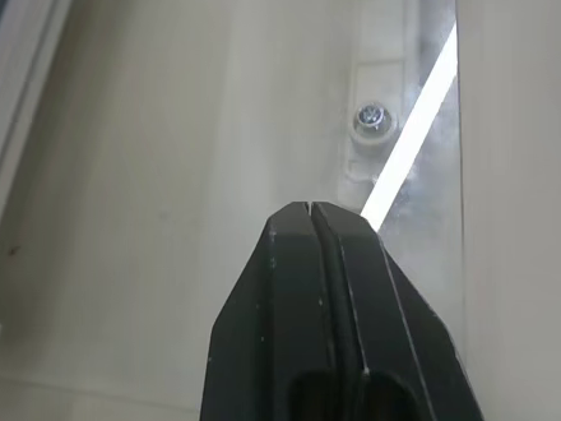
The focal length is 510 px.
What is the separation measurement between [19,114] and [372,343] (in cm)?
14.0

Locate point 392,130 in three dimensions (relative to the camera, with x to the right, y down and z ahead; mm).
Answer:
(34, -24, 153)

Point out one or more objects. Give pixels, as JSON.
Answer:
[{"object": "glass door", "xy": [409, 119]}]

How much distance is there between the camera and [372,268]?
0.070 meters

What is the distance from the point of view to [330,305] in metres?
0.065

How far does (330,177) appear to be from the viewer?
0.508 feet

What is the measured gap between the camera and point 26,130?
0.158 metres

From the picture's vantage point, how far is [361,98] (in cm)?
16.1

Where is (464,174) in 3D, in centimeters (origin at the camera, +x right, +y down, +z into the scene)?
(5.0, -1.0, 13.5)

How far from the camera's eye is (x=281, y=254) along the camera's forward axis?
7.2cm

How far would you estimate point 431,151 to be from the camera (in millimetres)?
141

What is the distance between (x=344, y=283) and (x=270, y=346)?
1.3cm

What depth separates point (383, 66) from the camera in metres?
0.162
